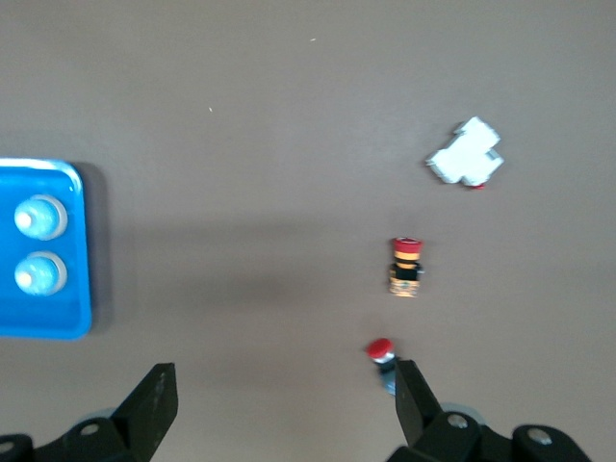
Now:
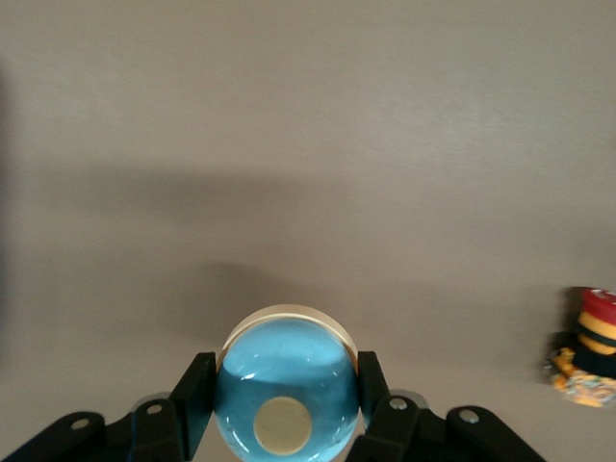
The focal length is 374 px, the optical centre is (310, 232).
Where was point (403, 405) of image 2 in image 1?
on the gripper
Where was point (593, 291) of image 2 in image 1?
[398, 238]
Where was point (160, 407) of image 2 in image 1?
on the gripper
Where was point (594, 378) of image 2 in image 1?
[403, 282]
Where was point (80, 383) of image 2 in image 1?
[155, 325]
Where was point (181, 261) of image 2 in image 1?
[197, 253]
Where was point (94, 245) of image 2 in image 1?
[155, 252]
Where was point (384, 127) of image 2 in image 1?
[282, 174]
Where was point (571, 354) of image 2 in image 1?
[393, 272]
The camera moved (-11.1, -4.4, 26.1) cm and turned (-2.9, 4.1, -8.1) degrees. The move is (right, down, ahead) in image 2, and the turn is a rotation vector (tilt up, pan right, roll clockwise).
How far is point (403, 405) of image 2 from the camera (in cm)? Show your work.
Match in image 1: it moves with the camera, so can't triangulate
Estimated depth ≈ 11.1 cm
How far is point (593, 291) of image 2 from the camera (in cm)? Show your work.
Match in image 1: (398, 238)
Lens distortion: small
Without the rotation = (398, 238) rotated by (2.9, -4.1, 8.1) degrees = (370, 229)
Parallax in x = 370 − 593 = -223 px
Pixels from centre = 370 − 310 = 60 px
Depth = (focal length × move right − pixels from centre × move ahead) ÷ parallax = (374 × (-11.1) − 60 × 26.1) ÷ (-223) = (-4151.4 − 1566) ÷ (-223) = -5717.4 ÷ (-223) = 25.6 cm
